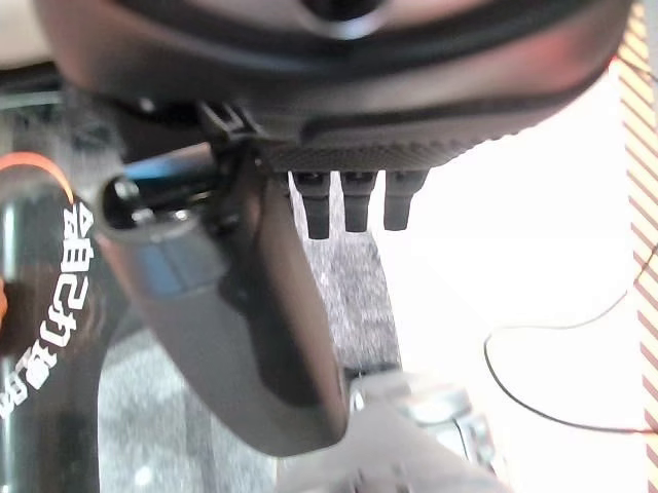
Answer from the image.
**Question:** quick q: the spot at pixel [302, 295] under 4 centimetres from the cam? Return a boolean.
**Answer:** False

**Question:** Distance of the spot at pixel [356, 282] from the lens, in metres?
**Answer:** 0.64 metres

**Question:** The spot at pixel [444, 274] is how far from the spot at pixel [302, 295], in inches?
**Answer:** 25 inches

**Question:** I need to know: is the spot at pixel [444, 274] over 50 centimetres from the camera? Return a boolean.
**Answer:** True

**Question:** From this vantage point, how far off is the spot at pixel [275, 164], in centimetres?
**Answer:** 8 centimetres

